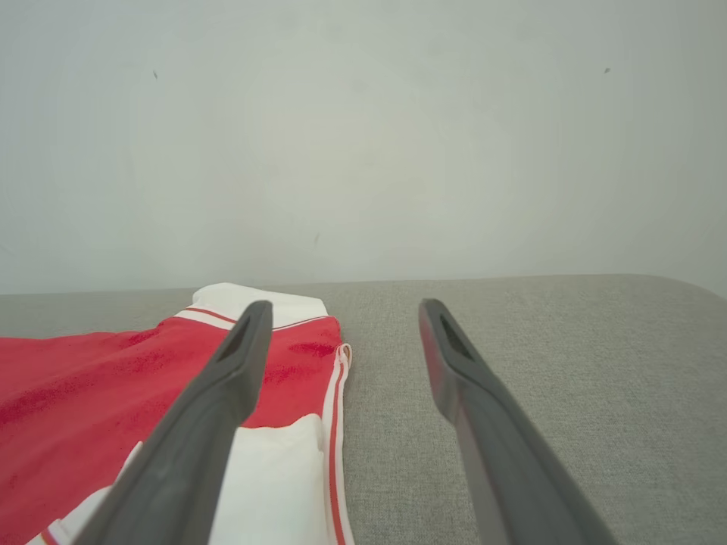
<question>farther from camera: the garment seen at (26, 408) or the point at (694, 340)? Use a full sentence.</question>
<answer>Comparing the point at (694, 340) and the garment seen at (26, 408), the more distant object is the point at (694, 340).</answer>
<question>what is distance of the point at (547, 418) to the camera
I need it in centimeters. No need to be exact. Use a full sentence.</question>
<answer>The camera sees the point at (547, 418) at a depth of 22 cm.</answer>
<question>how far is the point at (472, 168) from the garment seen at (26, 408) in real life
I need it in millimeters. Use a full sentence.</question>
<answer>The actual distance between the garment seen at (26, 408) and the point at (472, 168) is close to 495 mm.</answer>
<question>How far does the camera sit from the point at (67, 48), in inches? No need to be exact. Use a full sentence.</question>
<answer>Looking through the camera, the point at (67, 48) is about 18 in away.</answer>
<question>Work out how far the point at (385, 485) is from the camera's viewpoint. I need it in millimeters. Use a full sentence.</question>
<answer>The camera sees the point at (385, 485) at a depth of 194 mm.</answer>
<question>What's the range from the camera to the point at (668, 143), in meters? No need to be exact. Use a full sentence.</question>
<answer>Seen from the camera, the point at (668, 143) lies at a depth of 0.44 m.</answer>
